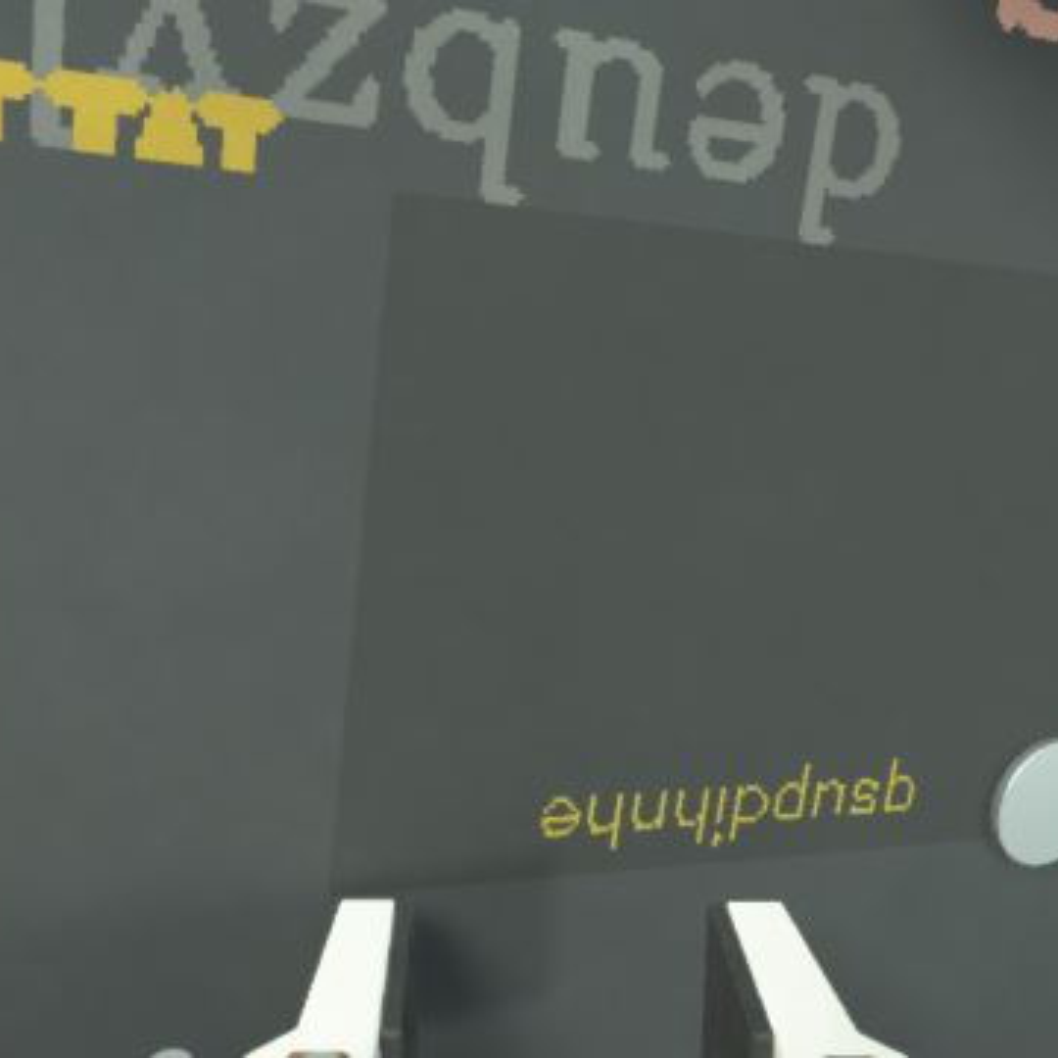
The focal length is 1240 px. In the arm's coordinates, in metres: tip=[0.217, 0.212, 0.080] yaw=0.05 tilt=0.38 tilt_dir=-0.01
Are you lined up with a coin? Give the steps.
Coin: at (1047, 800)
Spot straight below the gripper: (521, 930)
Error right in the image ≈ 0.091 m
Error up in the image ≈ 0.003 m
Image right, in the arm's axes = (cos(yaw), sin(yaw)) = (cos(0.05), sin(0.05)) = (0.999, 0.050)
Image up, in the arm's axes = (-sin(yaw), cos(yaw)) = (-0.050, 0.999)
Move = error right × image right + error up × image up = 0.091 × (0.999, 0.050) + 0.003 × (-0.050, 0.999) = (0.091, 0.008) m
New position = tip + move = (0.217, 0.212) + (0.091, 0.008) = (0.308, 0.220) m
Length of the move = √(0.091² + 0.008²) = 0.091 m
Lined up (within 0.02 m)? 0.091 ≥ 0.02, so no
